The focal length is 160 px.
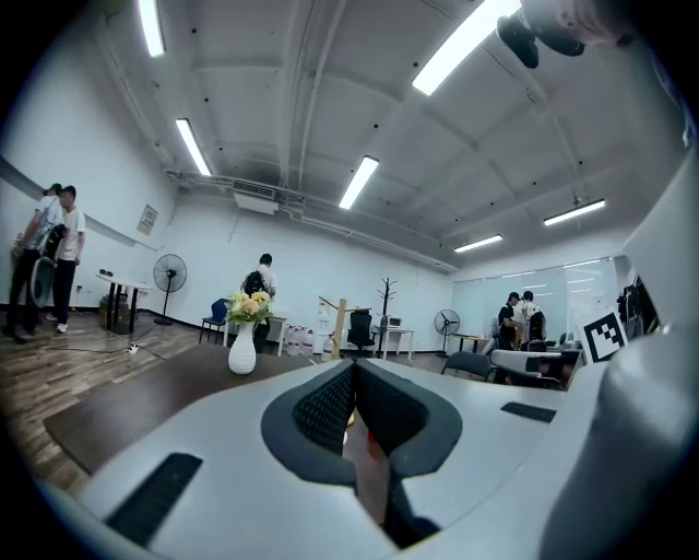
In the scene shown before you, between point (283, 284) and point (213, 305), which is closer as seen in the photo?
point (213, 305)

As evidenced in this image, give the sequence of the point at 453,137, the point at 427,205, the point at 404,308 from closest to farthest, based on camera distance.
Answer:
1. the point at 453,137
2. the point at 427,205
3. the point at 404,308

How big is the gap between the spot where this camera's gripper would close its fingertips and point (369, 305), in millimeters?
3806

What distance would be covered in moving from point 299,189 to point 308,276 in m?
1.869

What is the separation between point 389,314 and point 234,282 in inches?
140.09

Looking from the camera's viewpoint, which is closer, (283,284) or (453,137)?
(453,137)

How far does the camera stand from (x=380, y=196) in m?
3.495

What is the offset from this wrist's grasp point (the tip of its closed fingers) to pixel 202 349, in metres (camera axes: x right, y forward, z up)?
(-0.666, 0.446, -0.265)

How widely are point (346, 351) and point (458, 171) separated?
409.4 cm

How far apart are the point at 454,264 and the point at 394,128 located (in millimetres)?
4389

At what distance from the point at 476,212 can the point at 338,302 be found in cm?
391.9

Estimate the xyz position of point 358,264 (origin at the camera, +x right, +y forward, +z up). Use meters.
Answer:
(0.199, 3.928, 0.334)

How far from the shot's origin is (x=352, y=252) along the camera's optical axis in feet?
12.884

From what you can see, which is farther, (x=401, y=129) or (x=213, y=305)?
(x=213, y=305)

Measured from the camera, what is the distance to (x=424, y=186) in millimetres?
2978

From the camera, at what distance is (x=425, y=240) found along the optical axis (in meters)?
4.601

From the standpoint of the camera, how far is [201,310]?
261.2 cm

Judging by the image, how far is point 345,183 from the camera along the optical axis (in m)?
3.164

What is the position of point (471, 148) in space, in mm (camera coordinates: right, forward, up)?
(1880, 1824, 2024)

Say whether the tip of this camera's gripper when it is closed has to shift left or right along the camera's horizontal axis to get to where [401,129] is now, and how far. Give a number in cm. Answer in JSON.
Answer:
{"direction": "right", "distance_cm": 74.3}

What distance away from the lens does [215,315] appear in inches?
94.70

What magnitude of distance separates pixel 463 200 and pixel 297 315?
437.1cm

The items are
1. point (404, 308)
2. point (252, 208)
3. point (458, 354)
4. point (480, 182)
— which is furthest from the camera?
point (404, 308)

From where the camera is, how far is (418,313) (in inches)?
167.97

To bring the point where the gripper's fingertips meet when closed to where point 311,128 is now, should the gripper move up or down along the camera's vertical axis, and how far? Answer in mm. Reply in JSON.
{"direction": "up", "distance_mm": 2309}

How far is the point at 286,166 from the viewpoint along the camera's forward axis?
2400 millimetres

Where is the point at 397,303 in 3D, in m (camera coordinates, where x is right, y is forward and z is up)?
(1.186, 4.094, -0.649)
